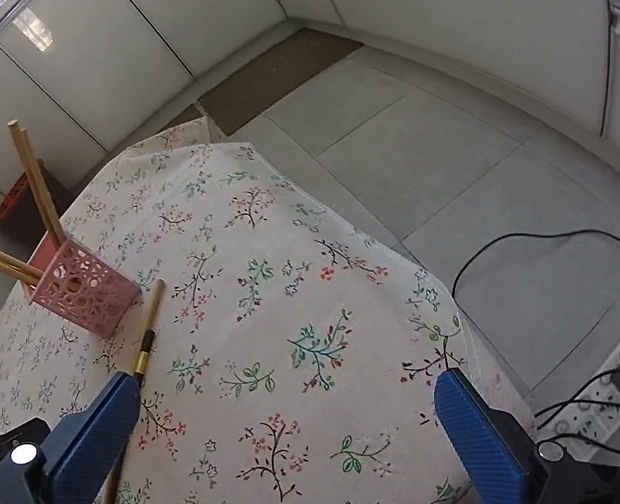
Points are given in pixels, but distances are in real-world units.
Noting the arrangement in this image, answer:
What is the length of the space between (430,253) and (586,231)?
25.0 cm

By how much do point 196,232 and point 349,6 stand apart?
2.471 ft

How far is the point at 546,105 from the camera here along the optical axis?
1.573 feet

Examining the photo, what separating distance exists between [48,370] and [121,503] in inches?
8.85

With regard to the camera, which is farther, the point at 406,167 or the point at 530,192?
the point at 406,167

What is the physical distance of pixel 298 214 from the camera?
0.31 m

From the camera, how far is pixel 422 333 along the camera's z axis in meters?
0.21

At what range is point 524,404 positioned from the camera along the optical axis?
0.531 feet

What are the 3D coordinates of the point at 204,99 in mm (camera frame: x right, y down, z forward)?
(-360, -537, 1174)

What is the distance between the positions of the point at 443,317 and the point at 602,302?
1.123 feet

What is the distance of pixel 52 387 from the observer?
331 millimetres

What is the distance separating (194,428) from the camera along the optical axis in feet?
0.76

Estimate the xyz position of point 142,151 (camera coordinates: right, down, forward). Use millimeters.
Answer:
(-275, -170, 550)

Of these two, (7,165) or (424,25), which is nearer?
(424,25)

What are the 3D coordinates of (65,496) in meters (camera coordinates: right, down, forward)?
(-0.054, 0.054, 0.054)

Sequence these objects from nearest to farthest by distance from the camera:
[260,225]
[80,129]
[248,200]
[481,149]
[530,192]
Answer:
[260,225]
[248,200]
[530,192]
[481,149]
[80,129]

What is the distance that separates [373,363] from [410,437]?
50 mm

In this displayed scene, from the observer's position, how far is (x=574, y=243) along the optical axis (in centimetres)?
42.4

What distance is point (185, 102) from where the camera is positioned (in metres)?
1.17

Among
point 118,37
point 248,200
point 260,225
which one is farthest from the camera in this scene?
point 118,37

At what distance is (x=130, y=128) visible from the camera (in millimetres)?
1114

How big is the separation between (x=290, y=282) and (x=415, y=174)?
1.400 ft

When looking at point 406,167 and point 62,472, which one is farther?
point 406,167
